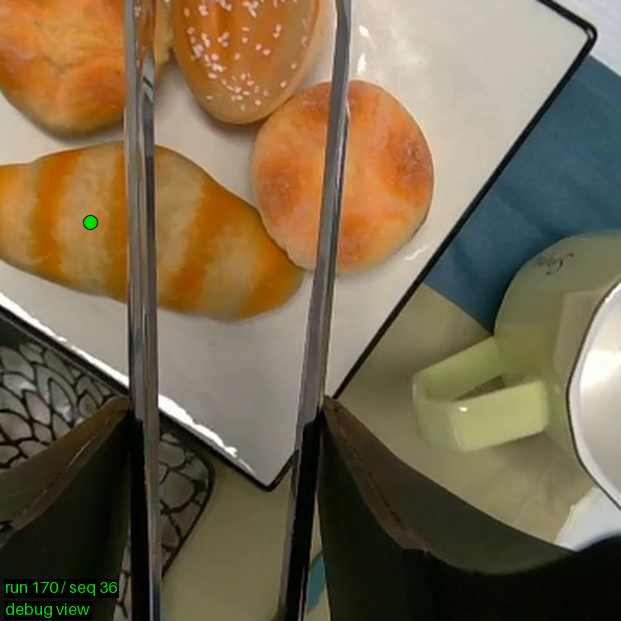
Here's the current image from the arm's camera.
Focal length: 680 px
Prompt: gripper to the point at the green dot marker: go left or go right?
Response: Left.

